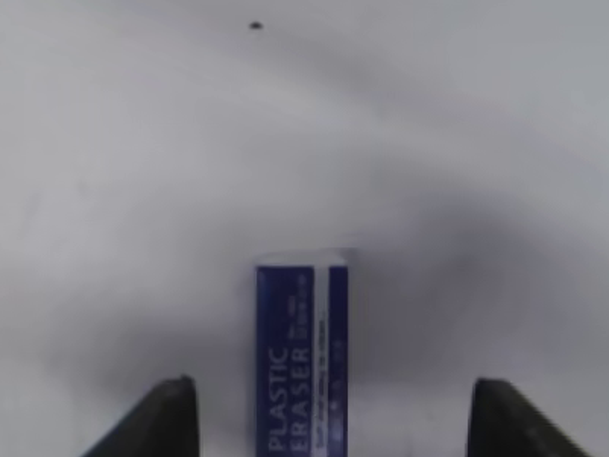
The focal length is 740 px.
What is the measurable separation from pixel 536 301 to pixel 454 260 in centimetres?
2.1

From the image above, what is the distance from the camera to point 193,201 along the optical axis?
160 mm

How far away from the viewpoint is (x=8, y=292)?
15.9 centimetres

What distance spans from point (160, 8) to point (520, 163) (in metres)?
0.084

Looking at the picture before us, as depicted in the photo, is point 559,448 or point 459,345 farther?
point 459,345

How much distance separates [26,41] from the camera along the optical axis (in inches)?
6.06

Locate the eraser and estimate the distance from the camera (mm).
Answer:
(304, 368), 155 mm

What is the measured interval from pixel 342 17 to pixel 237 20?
0.87 inches

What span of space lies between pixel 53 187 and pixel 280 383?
6.2cm

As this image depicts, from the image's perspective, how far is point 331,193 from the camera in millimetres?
162

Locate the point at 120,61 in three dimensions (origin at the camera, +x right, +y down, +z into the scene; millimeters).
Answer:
(-38, -35, 156)

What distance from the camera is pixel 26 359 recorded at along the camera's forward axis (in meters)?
0.161

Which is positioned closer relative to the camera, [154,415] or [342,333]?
[154,415]

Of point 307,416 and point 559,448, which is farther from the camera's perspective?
point 307,416

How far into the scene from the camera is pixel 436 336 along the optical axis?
0.168 metres

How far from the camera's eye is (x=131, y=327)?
16.2cm

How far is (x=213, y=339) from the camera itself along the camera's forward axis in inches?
6.45

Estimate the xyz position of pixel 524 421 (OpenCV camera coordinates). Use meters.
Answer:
(0.030, 0.026, 0.101)
